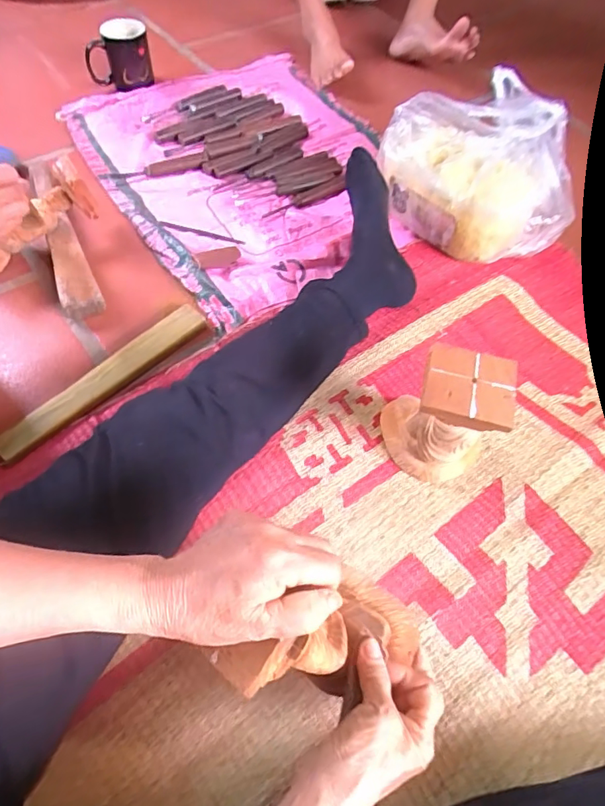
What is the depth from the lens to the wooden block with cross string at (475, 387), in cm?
43.2
